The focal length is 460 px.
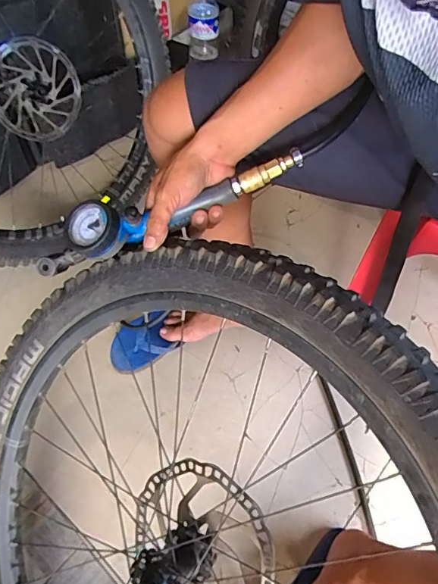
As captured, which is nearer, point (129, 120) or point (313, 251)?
point (313, 251)

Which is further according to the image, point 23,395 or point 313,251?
point 313,251

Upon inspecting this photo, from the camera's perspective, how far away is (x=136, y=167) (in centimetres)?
108.1

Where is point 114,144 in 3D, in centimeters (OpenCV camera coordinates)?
(-28.5, -40.1, 123.1)

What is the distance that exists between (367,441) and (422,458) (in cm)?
51.1

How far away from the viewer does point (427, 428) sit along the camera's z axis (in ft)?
1.13

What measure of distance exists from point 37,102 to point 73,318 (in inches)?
19.43

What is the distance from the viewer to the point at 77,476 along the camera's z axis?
806mm

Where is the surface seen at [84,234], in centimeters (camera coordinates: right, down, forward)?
(-14.9, -6.4, 50.6)

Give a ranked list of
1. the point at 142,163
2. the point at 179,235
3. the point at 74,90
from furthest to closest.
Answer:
1. the point at 142,163
2. the point at 74,90
3. the point at 179,235

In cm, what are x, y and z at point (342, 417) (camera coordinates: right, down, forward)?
(23.0, 23.5, 85.5)

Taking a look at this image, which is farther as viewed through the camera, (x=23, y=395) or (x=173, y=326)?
(x=173, y=326)

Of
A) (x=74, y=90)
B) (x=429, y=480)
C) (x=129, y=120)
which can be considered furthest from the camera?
(x=129, y=120)

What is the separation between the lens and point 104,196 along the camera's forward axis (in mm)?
1067

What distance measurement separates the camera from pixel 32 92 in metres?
0.83

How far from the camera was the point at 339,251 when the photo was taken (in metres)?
1.09

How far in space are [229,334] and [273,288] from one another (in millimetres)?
536

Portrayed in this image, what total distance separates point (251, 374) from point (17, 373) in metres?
0.44

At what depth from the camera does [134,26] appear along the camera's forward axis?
95.7cm

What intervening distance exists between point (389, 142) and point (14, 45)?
0.66m

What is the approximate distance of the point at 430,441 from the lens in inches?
13.53

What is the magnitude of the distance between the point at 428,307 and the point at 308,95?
670 millimetres

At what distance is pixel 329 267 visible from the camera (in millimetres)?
1074
